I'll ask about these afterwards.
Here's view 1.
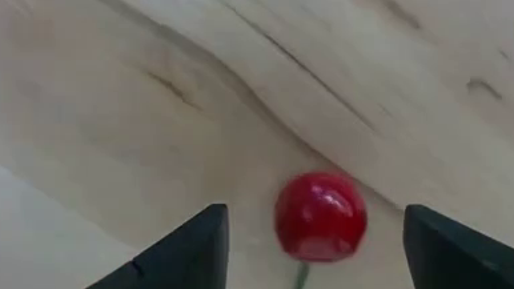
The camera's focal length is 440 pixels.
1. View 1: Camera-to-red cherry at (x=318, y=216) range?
10.7 cm.
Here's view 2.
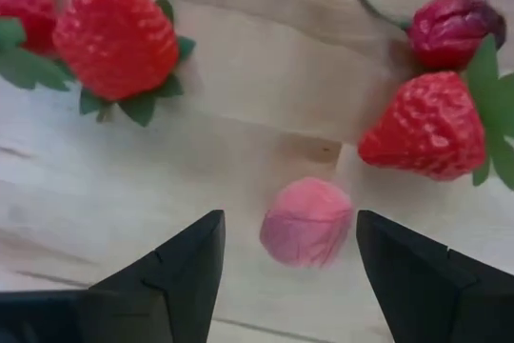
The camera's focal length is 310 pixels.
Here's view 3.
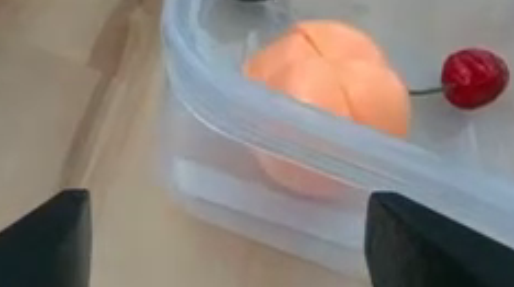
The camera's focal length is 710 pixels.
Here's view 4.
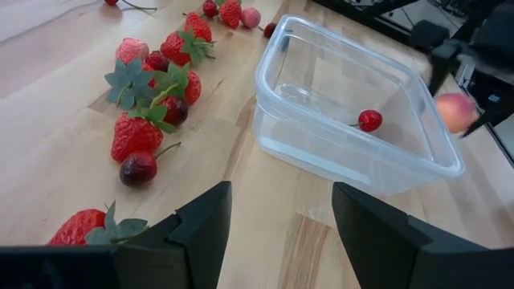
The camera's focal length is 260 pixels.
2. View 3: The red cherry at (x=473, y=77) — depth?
28.7 cm.
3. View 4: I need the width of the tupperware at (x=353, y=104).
17.1 cm.
